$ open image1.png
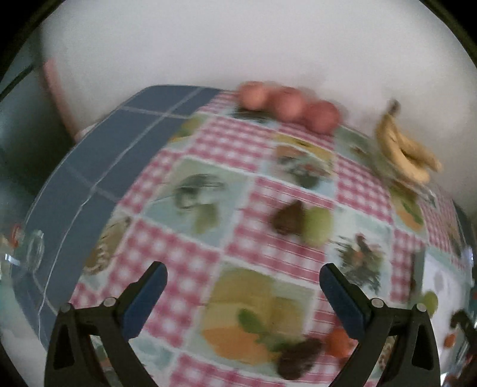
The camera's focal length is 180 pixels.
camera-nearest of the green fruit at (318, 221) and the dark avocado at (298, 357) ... dark avocado
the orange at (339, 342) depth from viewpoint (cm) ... 13.6
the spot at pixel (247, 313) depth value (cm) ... 17.6
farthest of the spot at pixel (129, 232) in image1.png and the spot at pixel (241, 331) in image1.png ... spot at pixel (129, 232) in image1.png
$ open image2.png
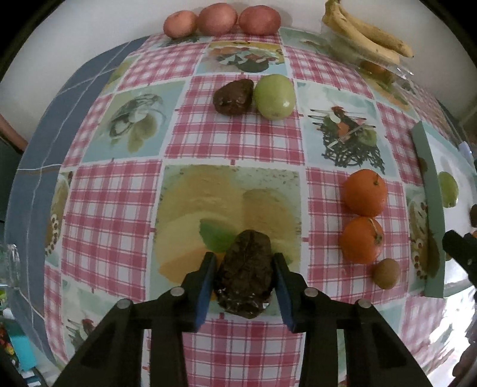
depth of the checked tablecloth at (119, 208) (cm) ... 13.8
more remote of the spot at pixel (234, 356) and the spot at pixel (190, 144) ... spot at pixel (190, 144)
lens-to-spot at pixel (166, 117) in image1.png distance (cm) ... 34.5
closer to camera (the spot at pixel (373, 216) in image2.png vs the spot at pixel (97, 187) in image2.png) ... spot at pixel (373, 216) in image2.png
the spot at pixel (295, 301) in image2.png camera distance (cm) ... 7.1
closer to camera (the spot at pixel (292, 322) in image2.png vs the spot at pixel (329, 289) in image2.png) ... spot at pixel (292, 322) in image2.png
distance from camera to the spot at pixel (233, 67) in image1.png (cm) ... 36.5
